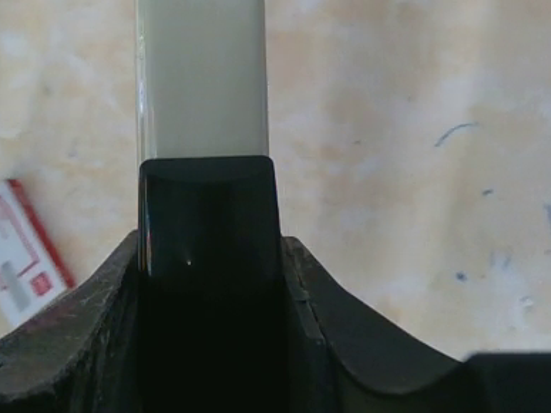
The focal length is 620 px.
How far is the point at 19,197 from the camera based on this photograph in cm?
31.3

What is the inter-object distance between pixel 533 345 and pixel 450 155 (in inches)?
3.13

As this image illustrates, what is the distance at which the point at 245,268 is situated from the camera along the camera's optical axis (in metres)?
0.115

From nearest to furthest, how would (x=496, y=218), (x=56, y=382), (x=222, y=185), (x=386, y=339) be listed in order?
(x=56, y=382), (x=386, y=339), (x=222, y=185), (x=496, y=218)

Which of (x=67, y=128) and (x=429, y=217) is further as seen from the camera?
(x=67, y=128)

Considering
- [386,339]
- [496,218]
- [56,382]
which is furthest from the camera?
[496,218]

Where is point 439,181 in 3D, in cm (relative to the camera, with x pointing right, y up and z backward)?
(6.7, 1.1, -25.9)

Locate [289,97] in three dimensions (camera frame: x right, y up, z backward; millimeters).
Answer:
(6, 50, -279)

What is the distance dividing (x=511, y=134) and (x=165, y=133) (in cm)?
17.9

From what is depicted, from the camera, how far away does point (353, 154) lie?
0.270m

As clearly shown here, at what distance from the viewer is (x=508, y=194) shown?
0.251 m

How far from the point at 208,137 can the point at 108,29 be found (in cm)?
22.1

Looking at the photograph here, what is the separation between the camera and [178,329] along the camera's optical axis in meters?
0.113

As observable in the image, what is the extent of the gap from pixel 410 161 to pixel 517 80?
0.053 metres

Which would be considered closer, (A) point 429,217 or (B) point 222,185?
(B) point 222,185

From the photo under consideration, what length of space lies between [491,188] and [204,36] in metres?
0.171

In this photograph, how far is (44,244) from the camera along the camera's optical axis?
307 mm

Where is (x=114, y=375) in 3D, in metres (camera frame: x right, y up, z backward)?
(-0.025, -0.026, -0.094)

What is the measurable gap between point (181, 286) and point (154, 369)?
0.051 feet

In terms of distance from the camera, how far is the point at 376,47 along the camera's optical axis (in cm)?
26.8

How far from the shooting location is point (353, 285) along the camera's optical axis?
268 mm

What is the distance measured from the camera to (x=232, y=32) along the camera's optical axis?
117 millimetres

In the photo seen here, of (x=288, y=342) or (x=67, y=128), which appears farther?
(x=67, y=128)
